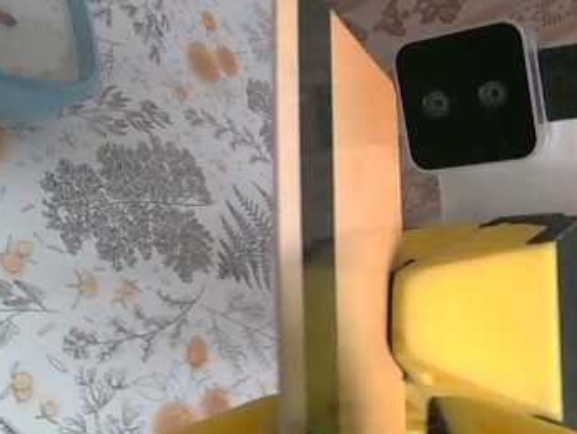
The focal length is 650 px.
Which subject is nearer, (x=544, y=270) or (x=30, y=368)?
(x=544, y=270)

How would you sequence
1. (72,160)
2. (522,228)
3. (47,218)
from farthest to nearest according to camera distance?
(72,160) > (47,218) > (522,228)

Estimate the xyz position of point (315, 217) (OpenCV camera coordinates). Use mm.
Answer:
(3, 0, 83)

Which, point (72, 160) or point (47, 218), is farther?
point (72, 160)

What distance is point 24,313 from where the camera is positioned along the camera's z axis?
0.344 meters

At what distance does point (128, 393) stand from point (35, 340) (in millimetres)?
66

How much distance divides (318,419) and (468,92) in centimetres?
13.6

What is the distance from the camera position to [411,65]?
19.5 centimetres

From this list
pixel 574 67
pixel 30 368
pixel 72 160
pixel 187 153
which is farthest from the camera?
pixel 187 153

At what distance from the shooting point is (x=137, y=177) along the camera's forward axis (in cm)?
44.6

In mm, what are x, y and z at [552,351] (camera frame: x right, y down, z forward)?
(48, 25, 114)

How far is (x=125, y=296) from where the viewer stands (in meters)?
0.404

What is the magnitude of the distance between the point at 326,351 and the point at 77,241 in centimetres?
32.9

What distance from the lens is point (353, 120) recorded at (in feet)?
0.337

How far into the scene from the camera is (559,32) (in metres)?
0.665

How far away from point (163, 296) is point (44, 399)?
0.109 m

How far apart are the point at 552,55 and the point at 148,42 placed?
1.246 feet

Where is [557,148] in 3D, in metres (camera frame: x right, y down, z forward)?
(0.082, -0.021, 0.189)

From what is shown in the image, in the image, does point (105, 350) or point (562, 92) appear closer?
point (562, 92)

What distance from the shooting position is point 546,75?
0.604ft

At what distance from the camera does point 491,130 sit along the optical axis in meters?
0.188

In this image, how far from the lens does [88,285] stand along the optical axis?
38.4 centimetres

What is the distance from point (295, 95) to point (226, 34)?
21.89 inches
